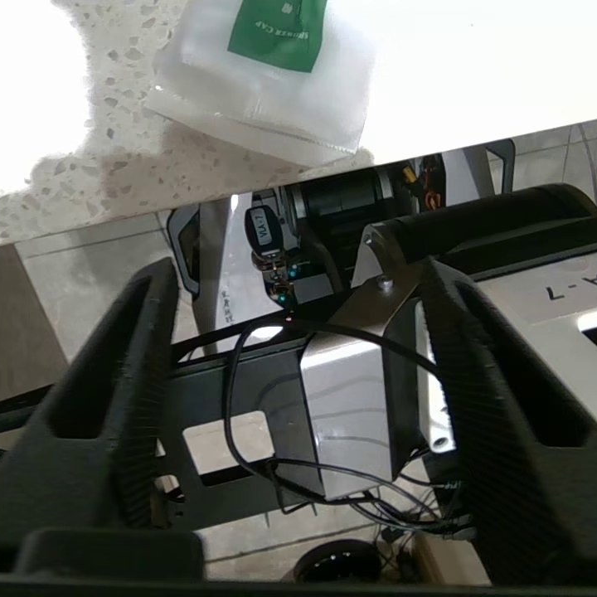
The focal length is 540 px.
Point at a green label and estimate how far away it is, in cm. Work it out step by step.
Location: (278, 29)
Edge pixels: (232, 27), (323, 37)
Apparent size = √((323 - 232)² + (37 - 27)²) = 92 px
Actual size ≈ 2.6 cm
Depth = focal length × actual size / apparent size = 540 × 2.6 / 92 = 15.3 cm
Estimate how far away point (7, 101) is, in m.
0.166
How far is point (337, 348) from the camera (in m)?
0.327
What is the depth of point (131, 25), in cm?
16.0
